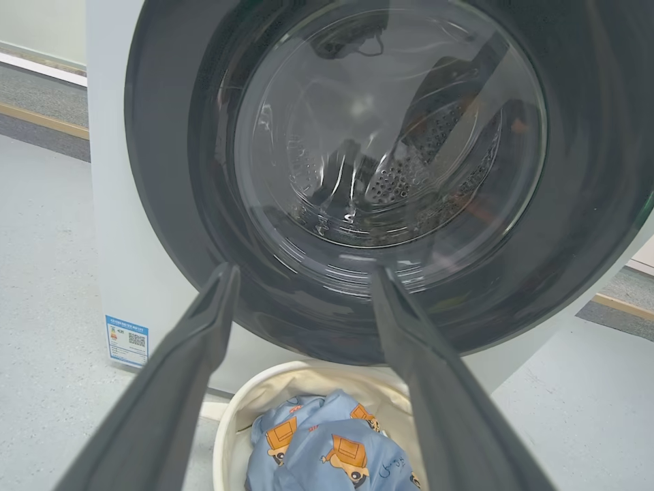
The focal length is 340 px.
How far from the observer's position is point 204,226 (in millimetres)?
325

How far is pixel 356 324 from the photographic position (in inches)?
15.49

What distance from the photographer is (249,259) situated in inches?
14.30

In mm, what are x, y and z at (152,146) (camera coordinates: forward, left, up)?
(272, 147, 83)

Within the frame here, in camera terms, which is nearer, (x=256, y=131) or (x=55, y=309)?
(x=256, y=131)

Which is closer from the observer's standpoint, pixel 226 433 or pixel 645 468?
pixel 226 433

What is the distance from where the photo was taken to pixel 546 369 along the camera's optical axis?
0.906 meters

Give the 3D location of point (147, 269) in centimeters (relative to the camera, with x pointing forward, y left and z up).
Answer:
(39.5, 21.7, -2.9)

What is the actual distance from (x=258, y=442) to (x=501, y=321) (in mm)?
317

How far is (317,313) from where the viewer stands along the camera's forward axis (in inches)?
15.30

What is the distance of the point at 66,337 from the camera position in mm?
584

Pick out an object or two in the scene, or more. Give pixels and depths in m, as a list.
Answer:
- basket (263, 395): 0.427 m
- white washing machine (113, 204): 0.341 m
- door (167, 170): 0.288 m

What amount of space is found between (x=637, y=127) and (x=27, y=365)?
0.840 metres

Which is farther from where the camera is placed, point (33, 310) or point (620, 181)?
point (33, 310)

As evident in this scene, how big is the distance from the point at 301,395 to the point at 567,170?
40.1cm

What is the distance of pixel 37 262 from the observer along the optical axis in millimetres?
694

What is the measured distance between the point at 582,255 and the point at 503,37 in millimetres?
216

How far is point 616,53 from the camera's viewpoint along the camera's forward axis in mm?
235
